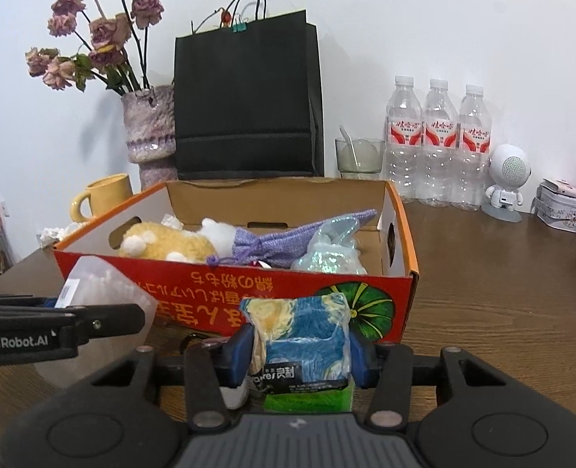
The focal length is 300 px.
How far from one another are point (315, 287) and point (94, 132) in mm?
849

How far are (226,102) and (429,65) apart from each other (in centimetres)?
36.5

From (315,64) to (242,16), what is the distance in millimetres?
210

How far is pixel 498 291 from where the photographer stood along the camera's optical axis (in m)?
0.26

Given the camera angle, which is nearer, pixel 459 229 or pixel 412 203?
pixel 459 229

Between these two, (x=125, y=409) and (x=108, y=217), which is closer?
(x=125, y=409)

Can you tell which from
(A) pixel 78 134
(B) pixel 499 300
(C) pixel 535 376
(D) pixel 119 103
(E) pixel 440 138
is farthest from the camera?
(A) pixel 78 134

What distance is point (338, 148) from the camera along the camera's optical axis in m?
0.51

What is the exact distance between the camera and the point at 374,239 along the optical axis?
1.233ft

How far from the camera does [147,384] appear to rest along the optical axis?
0.216 ft

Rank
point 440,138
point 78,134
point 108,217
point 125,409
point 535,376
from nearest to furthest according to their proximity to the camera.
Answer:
1. point 125,409
2. point 535,376
3. point 108,217
4. point 440,138
5. point 78,134

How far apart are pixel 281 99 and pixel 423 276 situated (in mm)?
329

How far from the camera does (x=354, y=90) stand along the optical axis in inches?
19.93

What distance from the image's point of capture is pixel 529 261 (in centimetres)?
30.6

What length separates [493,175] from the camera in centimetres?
44.2

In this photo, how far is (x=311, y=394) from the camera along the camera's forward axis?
0.379ft

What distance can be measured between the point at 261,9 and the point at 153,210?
0.44 m

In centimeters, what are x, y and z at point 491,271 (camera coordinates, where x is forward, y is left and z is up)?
(29.5, -23.8, -3.9)

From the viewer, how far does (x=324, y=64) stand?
49.8 centimetres

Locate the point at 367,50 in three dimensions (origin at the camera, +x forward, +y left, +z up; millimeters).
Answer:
(466, -139, 338)

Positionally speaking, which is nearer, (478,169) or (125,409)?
(125,409)

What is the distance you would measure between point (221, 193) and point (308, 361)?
0.35m

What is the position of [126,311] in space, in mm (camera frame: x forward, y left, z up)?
(131, 81, -37)
